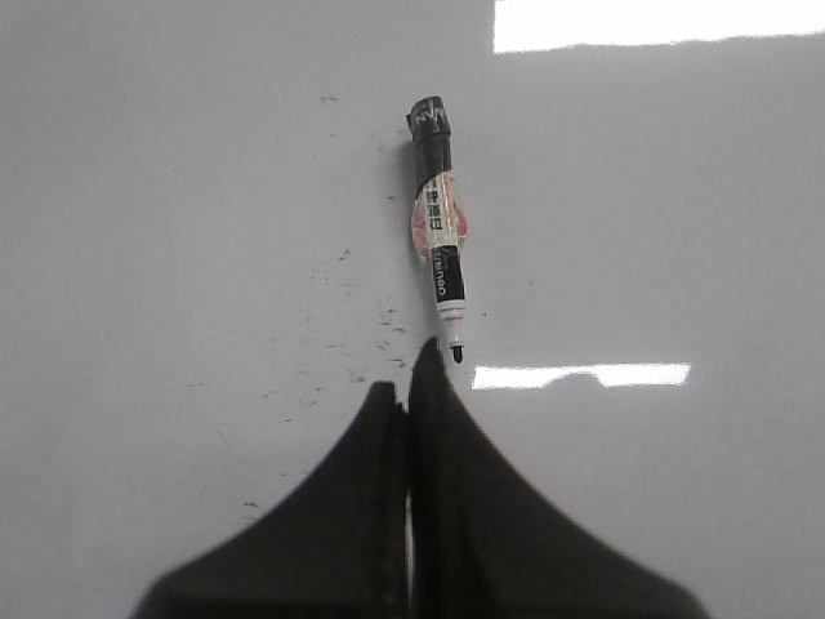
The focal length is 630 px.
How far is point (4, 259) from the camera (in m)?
0.346
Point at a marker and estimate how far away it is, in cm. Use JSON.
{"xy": [440, 225], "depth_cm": 31.6}
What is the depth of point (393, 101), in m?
0.359
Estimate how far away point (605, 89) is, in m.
0.357
